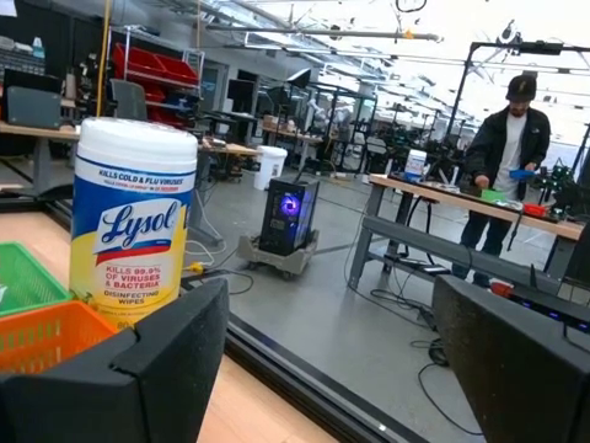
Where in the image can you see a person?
[510, 135]

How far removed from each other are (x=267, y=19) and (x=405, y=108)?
2.051 metres

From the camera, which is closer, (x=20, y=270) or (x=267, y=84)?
(x=20, y=270)

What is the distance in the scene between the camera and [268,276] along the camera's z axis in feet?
8.893

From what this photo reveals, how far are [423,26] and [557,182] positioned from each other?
3.147 m

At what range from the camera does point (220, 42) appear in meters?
5.040

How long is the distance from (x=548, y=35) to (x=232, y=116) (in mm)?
3345

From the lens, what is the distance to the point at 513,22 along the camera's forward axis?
397.7 cm

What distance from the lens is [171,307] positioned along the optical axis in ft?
0.270

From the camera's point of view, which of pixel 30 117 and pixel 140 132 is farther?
pixel 30 117

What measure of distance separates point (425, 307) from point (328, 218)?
1.729m

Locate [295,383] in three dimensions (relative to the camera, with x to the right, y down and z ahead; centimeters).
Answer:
(0.1, 15.3, 37.5)

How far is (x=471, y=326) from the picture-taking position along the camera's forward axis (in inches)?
3.41

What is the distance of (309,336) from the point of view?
2.102 metres

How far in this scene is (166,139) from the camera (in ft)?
1.107

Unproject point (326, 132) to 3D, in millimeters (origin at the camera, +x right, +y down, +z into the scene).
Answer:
(394, -1118, 5011)

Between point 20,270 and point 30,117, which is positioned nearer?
point 20,270

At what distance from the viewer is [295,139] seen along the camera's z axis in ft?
16.676
